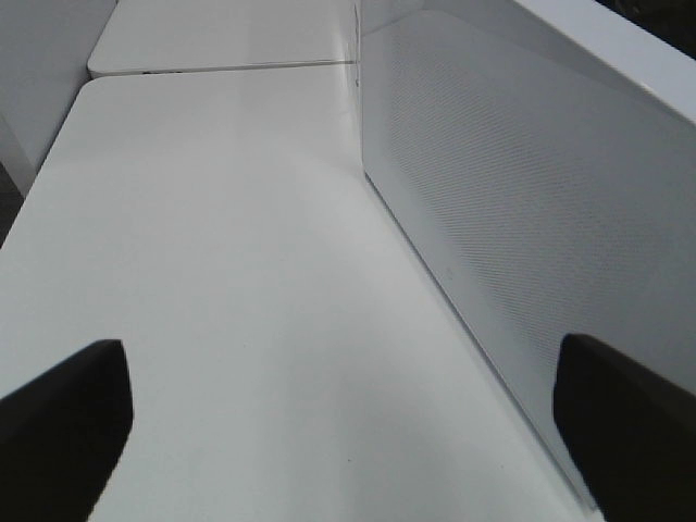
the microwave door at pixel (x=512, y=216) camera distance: 0.30 m
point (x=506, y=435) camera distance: 0.36 m
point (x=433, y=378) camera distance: 0.39 m
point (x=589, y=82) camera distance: 0.22 m
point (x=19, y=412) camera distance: 0.09 m
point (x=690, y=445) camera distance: 0.08 m
